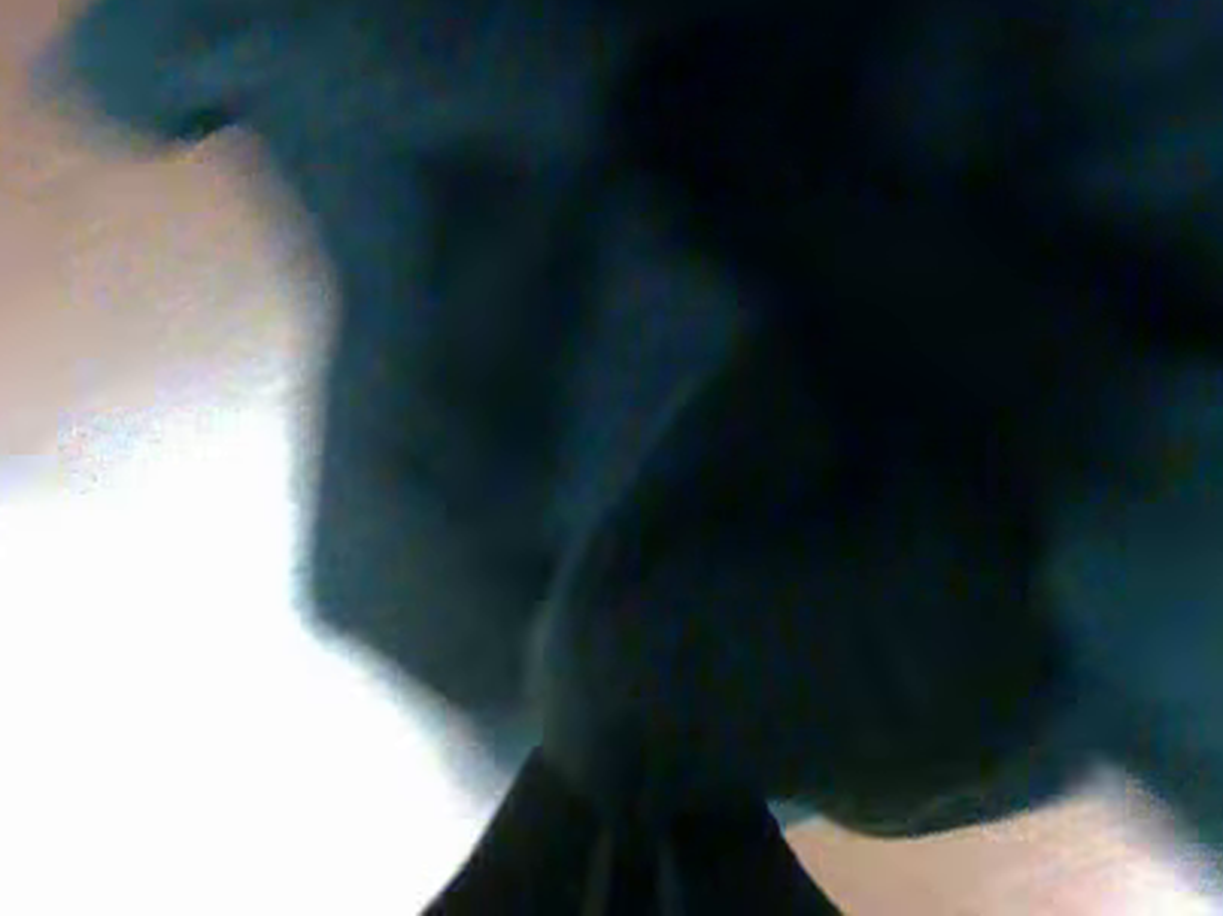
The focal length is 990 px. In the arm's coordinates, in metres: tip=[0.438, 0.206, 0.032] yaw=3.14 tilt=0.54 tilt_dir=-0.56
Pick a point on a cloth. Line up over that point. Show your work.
Cloth: at (954, 198)
Going straight down, the gripper lands at: (762, 595)
Offset right in the image ≈ 0.020 m
Offset up in the image ≈ 0.051 m
Image right, in the arm's axes = (cos(yaw), sin(yaw)) = (cos(3.14), sin(3.14)) = (-1.000, 0.002)
Image up, in the arm's axes = (-sin(yaw), cos(yaw)) = (-0.002, -1.000)
Move = offset right × image right + offset up × image up = 0.020 × (-1.000, 0.002) + 0.051 × (-0.002, -1.000) = (-0.020, -0.051) m
Goal = tip + move = (0.438, 0.206) + (-0.020, -0.051) = (0.418, 0.155) m
Distance to move = √((-0.020)² + (-0.051)²) = 0.055 m
Lined up to begin with (within 0.02 m)? 0.055 ≥ 0.02, so no
